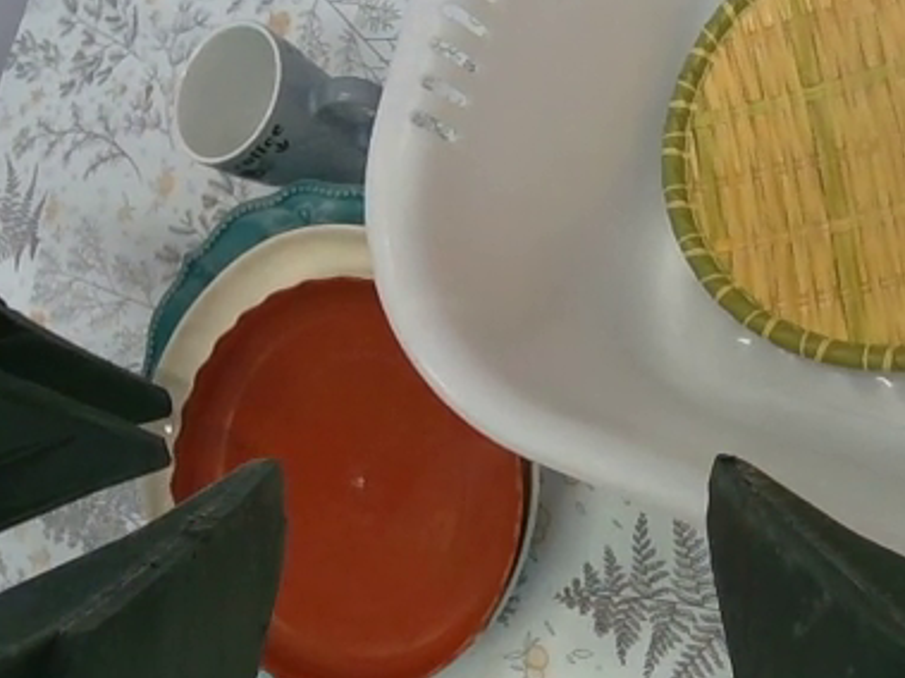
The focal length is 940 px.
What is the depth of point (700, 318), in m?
0.381
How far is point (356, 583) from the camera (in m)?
0.401
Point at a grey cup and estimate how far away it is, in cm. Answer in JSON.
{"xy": [261, 115], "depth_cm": 43.7}
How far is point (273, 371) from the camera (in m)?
0.421
